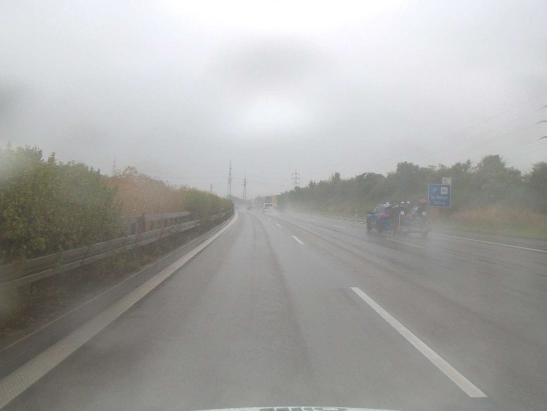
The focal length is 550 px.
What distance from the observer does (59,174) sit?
28.7 feet

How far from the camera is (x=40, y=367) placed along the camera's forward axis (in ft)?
17.1

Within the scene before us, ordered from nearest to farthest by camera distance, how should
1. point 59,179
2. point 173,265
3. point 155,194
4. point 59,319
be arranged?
1. point 59,319
2. point 59,179
3. point 173,265
4. point 155,194

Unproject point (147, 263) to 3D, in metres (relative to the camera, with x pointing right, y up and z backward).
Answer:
(-2.96, -1.30, -13.01)

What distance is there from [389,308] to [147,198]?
10.4 meters

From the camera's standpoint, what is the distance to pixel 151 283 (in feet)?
35.6

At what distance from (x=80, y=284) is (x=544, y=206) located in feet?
114

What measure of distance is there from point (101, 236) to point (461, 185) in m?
44.2

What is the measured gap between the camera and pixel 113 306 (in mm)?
8225

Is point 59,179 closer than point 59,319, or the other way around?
point 59,319

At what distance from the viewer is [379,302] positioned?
8651 mm

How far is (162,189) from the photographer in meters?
20.3

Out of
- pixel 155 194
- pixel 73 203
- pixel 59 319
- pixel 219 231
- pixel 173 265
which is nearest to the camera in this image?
pixel 59 319

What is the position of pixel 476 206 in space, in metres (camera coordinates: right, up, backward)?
(17.98, -0.11, -48.82)

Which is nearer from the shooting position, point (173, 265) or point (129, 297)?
point (129, 297)

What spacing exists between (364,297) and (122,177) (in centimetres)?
995

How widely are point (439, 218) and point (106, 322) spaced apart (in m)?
21.2

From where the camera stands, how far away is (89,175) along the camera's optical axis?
9.80 m

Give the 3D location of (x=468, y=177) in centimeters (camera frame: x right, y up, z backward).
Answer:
(1739, 238, -4908)

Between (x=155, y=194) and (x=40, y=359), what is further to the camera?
(x=155, y=194)

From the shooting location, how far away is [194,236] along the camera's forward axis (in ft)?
76.9

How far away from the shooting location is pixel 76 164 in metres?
9.68

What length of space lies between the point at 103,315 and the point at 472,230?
4595 cm
